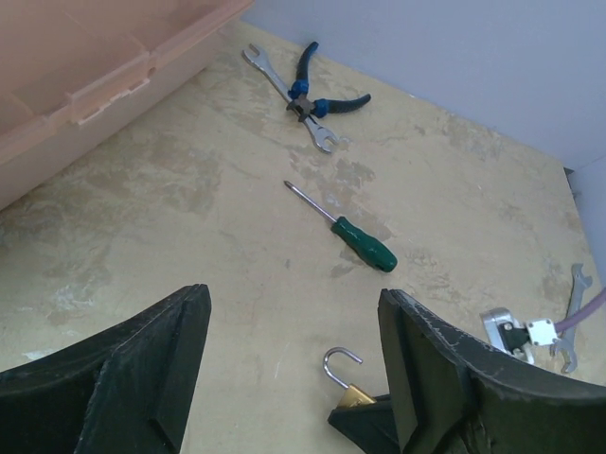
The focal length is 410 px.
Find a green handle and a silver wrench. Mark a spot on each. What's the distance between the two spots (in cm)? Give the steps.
Green handle: at (371, 250), depth ≈ 46.5 cm
Silver wrench: at (254, 54), depth ≈ 52.1 cm
Offset in the image plane ≈ 28.7 cm
Depth offset = 52.1 − 46.5 = 5.6 cm
Total distance = √(offset in the image plane² + depth offset²) = √(28.7² + 5.6²) = 29.2 cm
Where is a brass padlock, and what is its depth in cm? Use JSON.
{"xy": [354, 397], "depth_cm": 36.9}
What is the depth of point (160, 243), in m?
0.37
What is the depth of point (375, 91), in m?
0.62
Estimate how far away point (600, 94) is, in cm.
67.8
